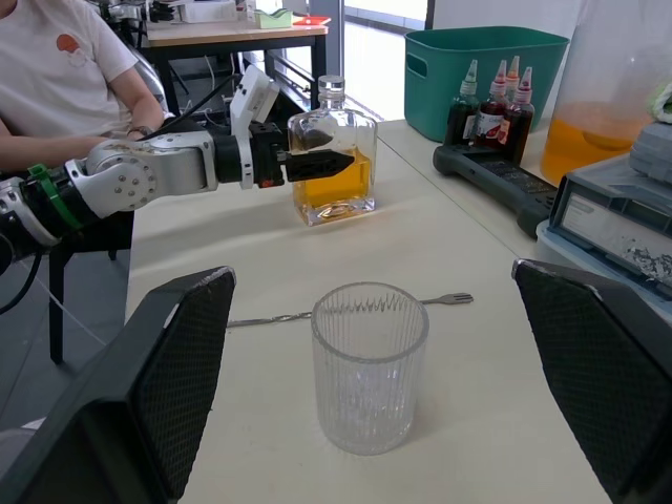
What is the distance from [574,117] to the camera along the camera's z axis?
0.519m

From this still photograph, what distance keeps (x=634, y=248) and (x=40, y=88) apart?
1.192 metres

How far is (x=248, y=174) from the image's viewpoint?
16.43 inches

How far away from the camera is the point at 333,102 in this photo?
44.3 cm

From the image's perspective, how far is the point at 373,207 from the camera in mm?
515

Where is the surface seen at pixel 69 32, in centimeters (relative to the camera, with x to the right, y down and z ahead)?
(-63.4, -52.0, 96.5)

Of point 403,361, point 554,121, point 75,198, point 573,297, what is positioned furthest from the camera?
point 554,121

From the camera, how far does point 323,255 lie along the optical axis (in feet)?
1.452

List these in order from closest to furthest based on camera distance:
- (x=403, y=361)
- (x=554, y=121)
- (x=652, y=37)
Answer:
(x=403, y=361) → (x=652, y=37) → (x=554, y=121)

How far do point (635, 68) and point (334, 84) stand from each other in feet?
1.108

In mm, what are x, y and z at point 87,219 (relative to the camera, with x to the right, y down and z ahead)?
(-230, -28, 377)

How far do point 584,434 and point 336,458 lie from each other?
218 mm

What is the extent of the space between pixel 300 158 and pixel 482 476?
0.321 meters

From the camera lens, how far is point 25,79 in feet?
3.072

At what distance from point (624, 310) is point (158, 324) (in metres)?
0.077

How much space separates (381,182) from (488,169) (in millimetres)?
144

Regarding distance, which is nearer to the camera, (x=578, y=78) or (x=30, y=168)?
(x=30, y=168)

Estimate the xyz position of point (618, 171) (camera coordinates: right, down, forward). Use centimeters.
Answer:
(27.7, -7.7, 39.6)

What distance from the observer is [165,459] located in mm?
64

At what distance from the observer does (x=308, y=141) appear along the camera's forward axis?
1.427ft

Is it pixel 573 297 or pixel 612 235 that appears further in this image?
pixel 612 235

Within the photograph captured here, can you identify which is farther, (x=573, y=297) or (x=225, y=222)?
(x=225, y=222)

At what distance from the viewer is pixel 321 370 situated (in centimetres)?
23.7
